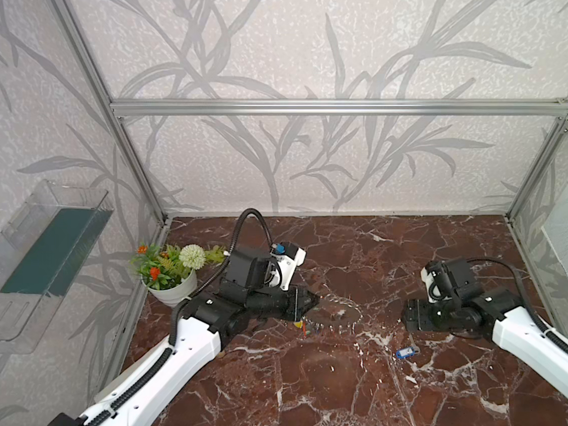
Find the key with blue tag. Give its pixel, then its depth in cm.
(409, 351), 92.6 cm
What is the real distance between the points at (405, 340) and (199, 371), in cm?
51.9
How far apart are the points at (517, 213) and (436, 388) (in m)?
0.705
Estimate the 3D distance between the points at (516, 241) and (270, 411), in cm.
94.5
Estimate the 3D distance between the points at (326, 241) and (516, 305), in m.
0.675
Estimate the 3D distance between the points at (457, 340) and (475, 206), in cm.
53.4
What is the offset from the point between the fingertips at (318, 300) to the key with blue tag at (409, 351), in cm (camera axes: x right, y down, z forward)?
22.6, 15.2, 15.7
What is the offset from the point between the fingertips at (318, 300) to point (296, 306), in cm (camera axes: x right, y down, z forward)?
-3.9, -0.3, -10.2
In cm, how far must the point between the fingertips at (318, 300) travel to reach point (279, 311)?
11.8
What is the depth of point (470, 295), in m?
0.644
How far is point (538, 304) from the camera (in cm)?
103.0
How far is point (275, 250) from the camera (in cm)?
69.6
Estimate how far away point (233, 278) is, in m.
0.601
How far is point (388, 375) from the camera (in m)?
0.893
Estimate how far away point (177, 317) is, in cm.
54.3
